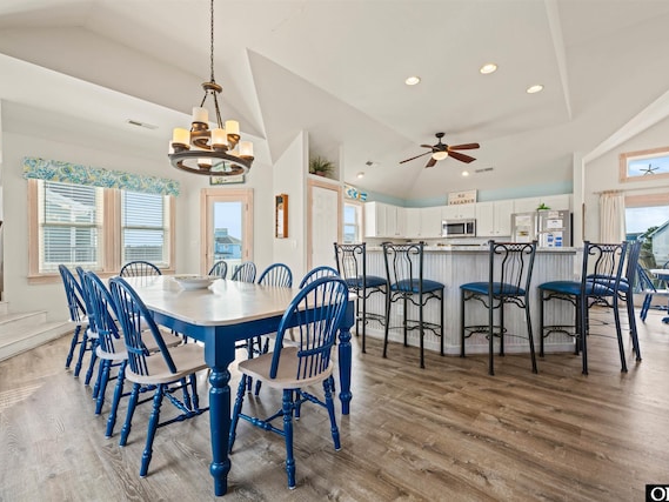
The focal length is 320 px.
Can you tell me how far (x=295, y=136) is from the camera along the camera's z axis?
4.93 m

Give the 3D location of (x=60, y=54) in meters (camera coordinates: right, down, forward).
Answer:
(-2.72, -1.95, 3.09)

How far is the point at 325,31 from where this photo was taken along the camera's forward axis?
3342 millimetres

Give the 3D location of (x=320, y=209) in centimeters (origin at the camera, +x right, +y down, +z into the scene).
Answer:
(-24, -68, 520)

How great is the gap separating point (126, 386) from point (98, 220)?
10.6 ft

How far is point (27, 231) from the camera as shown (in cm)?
407

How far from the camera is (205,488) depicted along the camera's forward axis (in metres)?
1.49

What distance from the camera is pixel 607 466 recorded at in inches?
64.9

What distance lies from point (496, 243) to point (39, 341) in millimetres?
5097

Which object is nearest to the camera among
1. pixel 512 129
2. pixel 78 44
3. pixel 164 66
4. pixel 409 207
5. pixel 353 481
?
pixel 353 481

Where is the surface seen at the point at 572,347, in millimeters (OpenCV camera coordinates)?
(2550, 1036, 3464)

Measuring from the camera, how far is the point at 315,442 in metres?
1.85

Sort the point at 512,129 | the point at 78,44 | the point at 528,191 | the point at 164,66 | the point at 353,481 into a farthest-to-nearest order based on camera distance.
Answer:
the point at 528,191
the point at 512,129
the point at 164,66
the point at 78,44
the point at 353,481

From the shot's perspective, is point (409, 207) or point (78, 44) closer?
point (78, 44)

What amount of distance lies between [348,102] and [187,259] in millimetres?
3815

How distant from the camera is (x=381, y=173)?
22.8 feet

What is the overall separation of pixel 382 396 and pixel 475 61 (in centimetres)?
388

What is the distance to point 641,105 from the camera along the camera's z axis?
16.2 feet

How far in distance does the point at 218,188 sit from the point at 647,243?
26.0 ft

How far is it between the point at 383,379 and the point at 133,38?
14.3ft

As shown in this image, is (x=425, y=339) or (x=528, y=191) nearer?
(x=425, y=339)

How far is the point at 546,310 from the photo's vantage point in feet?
11.3

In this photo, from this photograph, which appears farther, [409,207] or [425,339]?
[409,207]
